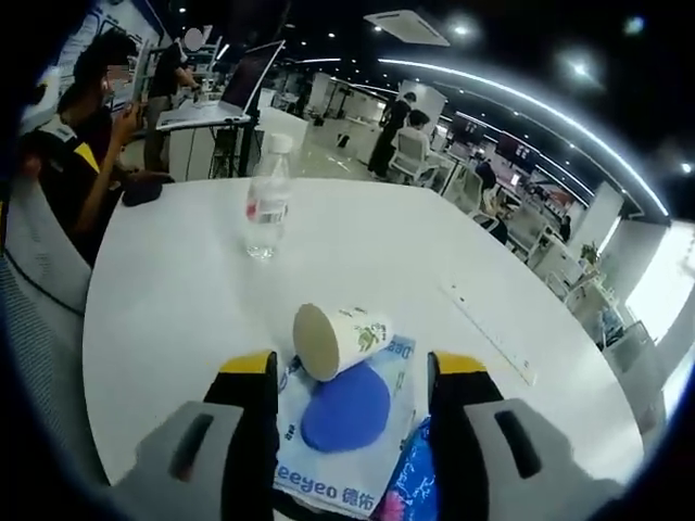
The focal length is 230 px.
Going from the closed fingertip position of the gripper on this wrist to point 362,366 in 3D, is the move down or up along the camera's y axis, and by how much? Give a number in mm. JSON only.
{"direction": "down", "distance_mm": 60}

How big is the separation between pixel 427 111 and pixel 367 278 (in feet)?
19.092

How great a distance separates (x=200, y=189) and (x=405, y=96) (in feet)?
11.634

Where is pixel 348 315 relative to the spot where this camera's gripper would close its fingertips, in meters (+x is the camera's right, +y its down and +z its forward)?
(-0.015, -0.004, 0.065)

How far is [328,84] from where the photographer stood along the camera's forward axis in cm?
457.9

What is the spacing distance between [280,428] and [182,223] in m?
0.356

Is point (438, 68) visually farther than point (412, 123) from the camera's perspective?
Yes

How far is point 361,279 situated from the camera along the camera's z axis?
1.184 feet

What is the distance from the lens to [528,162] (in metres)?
2.083

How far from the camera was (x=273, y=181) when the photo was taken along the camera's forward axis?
26.0 centimetres

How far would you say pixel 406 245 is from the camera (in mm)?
498

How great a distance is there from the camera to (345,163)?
12.461 feet

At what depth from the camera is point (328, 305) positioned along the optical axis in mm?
298

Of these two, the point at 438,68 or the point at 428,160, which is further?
the point at 438,68

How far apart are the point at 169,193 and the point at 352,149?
473.4cm

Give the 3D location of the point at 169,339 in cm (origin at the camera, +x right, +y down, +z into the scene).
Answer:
(-19.5, 9.0, 17.5)

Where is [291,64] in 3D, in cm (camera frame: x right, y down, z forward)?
(-152.0, -479.6, 412.8)

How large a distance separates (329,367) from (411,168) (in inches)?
112.53

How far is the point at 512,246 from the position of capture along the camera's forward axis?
2423 millimetres

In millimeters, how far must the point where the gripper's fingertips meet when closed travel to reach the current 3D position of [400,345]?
143

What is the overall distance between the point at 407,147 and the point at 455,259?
8.162 ft

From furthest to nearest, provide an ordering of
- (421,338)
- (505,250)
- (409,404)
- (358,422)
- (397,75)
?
(397,75), (505,250), (421,338), (409,404), (358,422)

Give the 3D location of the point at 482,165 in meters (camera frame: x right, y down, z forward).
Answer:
(1.272, -0.873, 1.850)

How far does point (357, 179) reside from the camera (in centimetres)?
323.7

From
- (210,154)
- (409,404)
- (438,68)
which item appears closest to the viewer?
(409,404)

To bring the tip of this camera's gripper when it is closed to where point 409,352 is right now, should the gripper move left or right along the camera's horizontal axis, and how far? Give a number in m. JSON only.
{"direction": "right", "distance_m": 0.058}
